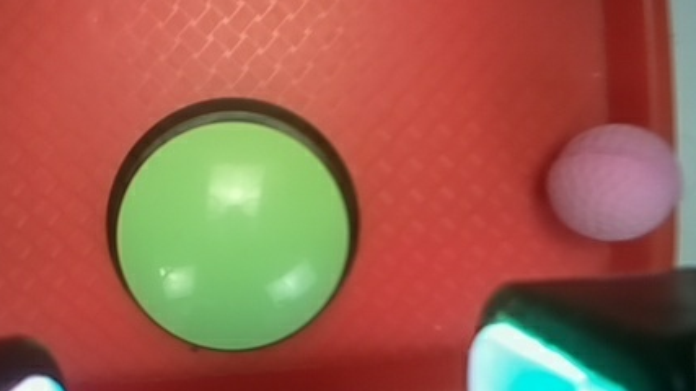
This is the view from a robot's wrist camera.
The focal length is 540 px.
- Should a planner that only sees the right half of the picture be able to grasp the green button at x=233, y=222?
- no
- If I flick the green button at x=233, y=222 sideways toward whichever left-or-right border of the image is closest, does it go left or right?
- left
